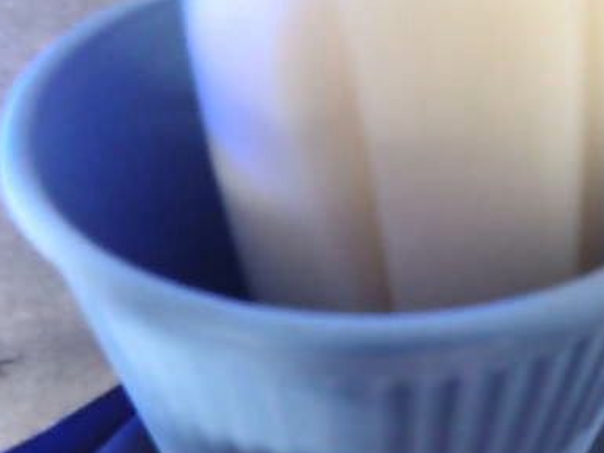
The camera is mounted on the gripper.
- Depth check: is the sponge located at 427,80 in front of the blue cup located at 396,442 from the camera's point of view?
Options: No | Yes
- No
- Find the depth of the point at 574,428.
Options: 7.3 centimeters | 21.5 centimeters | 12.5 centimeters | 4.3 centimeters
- 7.3 centimeters
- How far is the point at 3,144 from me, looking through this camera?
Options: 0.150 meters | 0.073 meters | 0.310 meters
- 0.073 meters
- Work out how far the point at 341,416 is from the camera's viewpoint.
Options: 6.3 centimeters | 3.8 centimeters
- 6.3 centimeters
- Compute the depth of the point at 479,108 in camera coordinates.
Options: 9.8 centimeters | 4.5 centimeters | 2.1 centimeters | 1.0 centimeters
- 9.8 centimeters
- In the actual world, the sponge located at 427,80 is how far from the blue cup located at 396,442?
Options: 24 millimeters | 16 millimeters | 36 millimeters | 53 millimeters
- 53 millimeters
